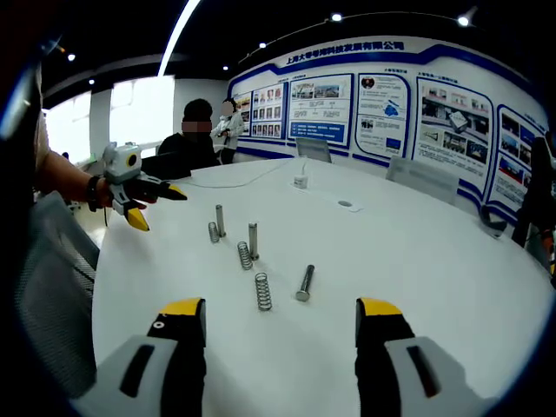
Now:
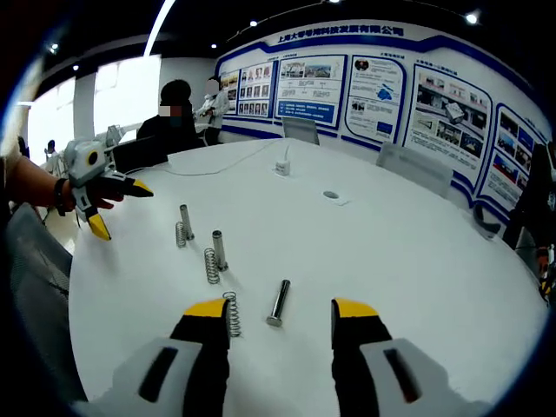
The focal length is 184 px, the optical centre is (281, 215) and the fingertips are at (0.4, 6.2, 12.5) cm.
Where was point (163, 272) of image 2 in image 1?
[198, 262]
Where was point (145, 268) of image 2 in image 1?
[179, 258]
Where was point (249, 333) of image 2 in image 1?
[279, 307]
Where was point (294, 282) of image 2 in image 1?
[317, 268]
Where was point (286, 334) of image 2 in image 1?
[312, 308]
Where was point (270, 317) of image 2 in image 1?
[300, 292]
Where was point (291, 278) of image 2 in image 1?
[315, 264]
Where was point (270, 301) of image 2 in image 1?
[297, 282]
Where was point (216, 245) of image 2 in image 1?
[252, 235]
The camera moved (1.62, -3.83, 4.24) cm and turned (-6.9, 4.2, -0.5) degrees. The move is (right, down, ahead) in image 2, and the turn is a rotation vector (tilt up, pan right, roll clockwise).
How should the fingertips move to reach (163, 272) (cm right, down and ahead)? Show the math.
In image 1: (198, 262)
Lens distortion: too large to triangulate
Depth by eye: about 20.1 cm
Right of the camera: about -15.7 cm
Down from the camera: about 7.7 cm
From the fingertips = (right, down, depth) - fingertips = (-15.7, 7.7, 20.1) - (0.4, 6.2, 12.5) = (-16.1, 1.5, 7.6) cm
Between the fingers? no
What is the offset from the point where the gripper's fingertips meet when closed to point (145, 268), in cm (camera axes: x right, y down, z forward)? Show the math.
In image 1: (179, 258)
Lens distortion: too large to triangulate
Depth by eye: about 19.9 cm
Right of the camera: about -19.1 cm
Down from the camera: about 7.4 cm
From the fingertips = (right, down, depth) - fingertips = (-19.1, 7.4, 19.9) - (0.4, 6.2, 12.5) = (-19.5, 1.2, 7.4) cm
Between the fingers? no
